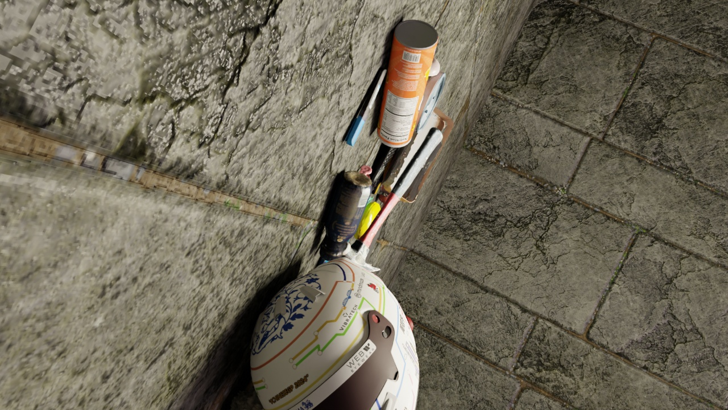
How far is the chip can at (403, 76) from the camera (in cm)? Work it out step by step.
Edge pixels: (420, 20), (394, 148)
Actual span across the line of sight ≈ 20.2 cm
Apparent span = √((420 - 394)² + (148 - 20)²) = 131 px
Focal length ≈ 520 px
Depth = focal length · actual span / apparent span = 520 · 20.2 / 131 = 80.2 cm
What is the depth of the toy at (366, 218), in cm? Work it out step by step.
Edge pixels: (377, 202), (354, 237)
Actual span across the line of sight ≈ 9.1 cm
Apparent span = √((377 - 354)² + (237 - 202)²) = 42 px
Depth = focal length · actual span / apparent span = 520 · 9.1 / 42 = 112.7 cm
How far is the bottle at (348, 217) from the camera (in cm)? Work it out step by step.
Edge pixels: (358, 171), (325, 262)
Actual span across the line of sight ≈ 15.9 cm
Apparent span = √((358 - 325)² + (262 - 171)²) = 97 px
Depth = focal length · actual span / apparent span = 520 · 15.9 / 97 = 85.2 cm
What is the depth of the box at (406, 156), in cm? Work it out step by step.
Edge pixels: (447, 115), (401, 200)
Actual span across the line of sight ≈ 20.5 cm
Apparent span = √((447 - 401)² + (200 - 115)²) = 97 px
Depth = focal length · actual span / apparent span = 520 · 20.5 / 97 = 109.9 cm
